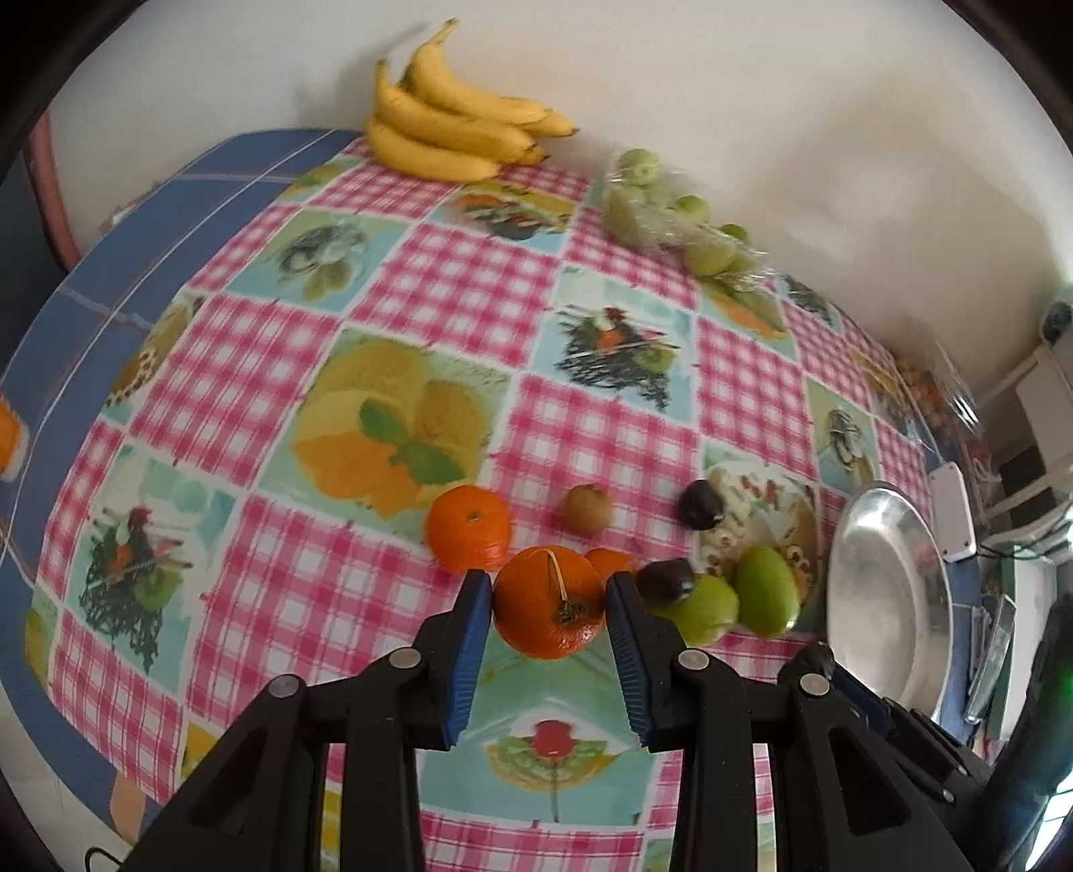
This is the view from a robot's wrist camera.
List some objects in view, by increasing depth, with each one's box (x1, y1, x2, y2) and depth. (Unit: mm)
- green lime: [648, 575, 739, 647], 181 mm
- green lime: [734, 548, 800, 638], 200 mm
- brown round fruit: [561, 484, 613, 538], 201 mm
- plastic bag of fruit: [603, 148, 774, 289], 288 mm
- green lime: [603, 184, 646, 248], 295 mm
- green lime: [726, 253, 758, 274], 316 mm
- green lime: [618, 148, 661, 185], 317 mm
- green lime: [683, 237, 737, 278], 323 mm
- green lime: [643, 181, 674, 208], 352 mm
- green lime: [673, 195, 710, 223], 354 mm

